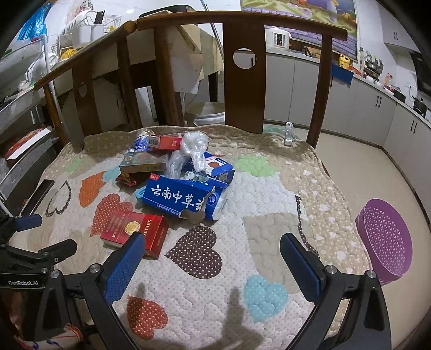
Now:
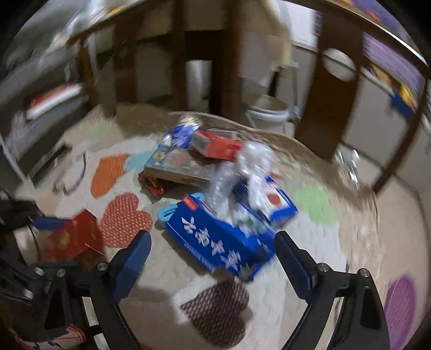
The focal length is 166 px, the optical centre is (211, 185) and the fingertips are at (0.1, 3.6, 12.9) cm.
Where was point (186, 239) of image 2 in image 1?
[157, 201]
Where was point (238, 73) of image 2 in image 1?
[174, 89]
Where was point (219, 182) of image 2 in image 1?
[173, 164]
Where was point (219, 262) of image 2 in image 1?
[182, 206]
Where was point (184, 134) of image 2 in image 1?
[143, 144]
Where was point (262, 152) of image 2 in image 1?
[197, 136]
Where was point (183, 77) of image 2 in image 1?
[133, 104]
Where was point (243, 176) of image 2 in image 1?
[187, 155]
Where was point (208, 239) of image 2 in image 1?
[170, 193]
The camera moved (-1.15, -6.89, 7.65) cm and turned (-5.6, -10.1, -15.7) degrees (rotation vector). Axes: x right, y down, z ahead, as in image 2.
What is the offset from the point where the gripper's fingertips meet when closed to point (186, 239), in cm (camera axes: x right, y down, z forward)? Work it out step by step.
Same point in image 1: (157, 201)
Lens distortion: small
Corrected for the turn = (157, 201) rotated by (5.6, 10.1, 15.7) degrees = (188, 174)
Parallax in y = 174 − 239 = -65 px
Pixels from centre = 174 − 185 = -11 px
Depth = (focal length × move down − pixels from centre × move ahead) ÷ parallax = (166 × (-6.89) − (-11) × 7.65) ÷ (-65) = (-1143.74 − (-84.15)) ÷ (-65) = -1059.59 ÷ (-65) = 16.3 cm
Right of the camera ≈ -2.6 cm
Down from the camera ≈ 5.6 cm
Offset = (right, down, depth) − fingertips = (-2.6, 5.6, 16.3) − (0.1, 3.6, 12.9) = (-2.7, 2.0, 3.4) cm
Between the fingers? no
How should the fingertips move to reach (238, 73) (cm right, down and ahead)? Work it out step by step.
Same point in image 1: (174, 89)
Lens distortion: too large to triangulate
Depth ≈ 23.2 cm
Right of the camera ≈ 4.6 cm
Down from the camera ≈ -19.0 cm
Offset = (right, down, depth) − fingertips = (4.6, -19.0, 23.2) − (0.1, 3.6, 12.9) = (4.5, -22.6, 10.3) cm
Between the fingers? no
